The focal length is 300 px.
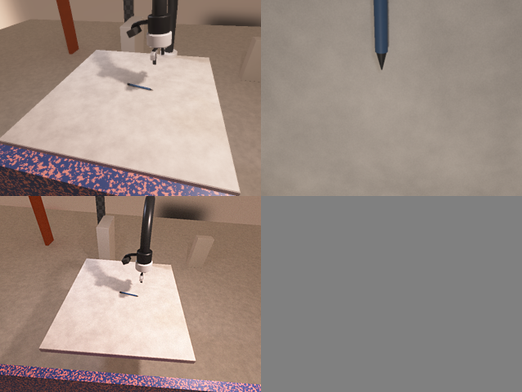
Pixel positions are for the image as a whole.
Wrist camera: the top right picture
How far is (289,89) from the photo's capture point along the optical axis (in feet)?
0.737

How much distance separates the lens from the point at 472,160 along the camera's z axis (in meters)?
0.248

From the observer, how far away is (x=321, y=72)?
217 millimetres

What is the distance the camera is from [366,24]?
200 mm

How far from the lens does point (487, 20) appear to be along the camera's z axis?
19.6cm

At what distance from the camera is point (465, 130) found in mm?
235

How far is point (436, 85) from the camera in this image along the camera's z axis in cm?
21.8

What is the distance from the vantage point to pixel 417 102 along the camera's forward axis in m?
0.225
